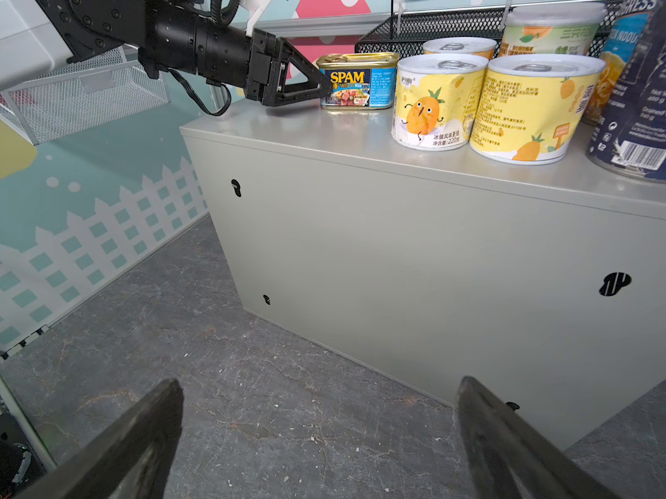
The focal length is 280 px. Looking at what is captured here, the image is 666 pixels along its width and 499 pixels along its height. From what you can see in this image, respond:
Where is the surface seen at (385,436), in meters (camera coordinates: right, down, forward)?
(0.073, 0.248, 0.413)

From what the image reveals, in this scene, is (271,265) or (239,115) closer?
(239,115)

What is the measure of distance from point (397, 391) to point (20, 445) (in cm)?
56.0

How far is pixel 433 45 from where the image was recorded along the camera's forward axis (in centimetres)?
31.6

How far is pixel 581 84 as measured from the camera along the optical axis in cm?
19.9

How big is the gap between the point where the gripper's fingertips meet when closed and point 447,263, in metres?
0.23

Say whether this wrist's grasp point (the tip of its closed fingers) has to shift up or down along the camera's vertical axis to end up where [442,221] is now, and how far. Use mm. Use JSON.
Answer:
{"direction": "up", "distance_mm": 71}

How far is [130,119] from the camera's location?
0.64 metres

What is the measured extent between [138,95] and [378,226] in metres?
0.55

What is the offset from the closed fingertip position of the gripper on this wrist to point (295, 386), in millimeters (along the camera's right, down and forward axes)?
(-57, 162, 366)

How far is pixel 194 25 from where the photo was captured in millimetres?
278

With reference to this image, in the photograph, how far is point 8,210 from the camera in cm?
50.8

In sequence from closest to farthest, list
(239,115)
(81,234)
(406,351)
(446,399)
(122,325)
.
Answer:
(239,115) → (406,351) → (446,399) → (122,325) → (81,234)

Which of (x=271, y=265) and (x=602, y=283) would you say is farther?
(x=271, y=265)

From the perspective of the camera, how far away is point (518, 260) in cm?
25.2

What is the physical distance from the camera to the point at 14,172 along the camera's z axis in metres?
0.50

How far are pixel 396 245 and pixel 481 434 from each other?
0.23 m

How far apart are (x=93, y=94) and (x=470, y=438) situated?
2.197ft

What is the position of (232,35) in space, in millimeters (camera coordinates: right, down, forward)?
(-110, -217, 290)

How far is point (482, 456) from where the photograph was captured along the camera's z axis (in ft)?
0.28

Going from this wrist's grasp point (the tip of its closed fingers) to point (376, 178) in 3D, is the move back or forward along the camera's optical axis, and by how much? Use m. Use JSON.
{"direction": "forward", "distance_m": 0.168}

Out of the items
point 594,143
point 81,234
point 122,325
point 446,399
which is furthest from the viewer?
point 81,234

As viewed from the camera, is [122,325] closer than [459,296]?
No

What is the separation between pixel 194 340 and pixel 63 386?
0.721ft

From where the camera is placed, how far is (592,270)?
230 millimetres

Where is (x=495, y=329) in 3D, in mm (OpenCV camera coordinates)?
(171, 79, 309)

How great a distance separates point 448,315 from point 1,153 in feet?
2.60
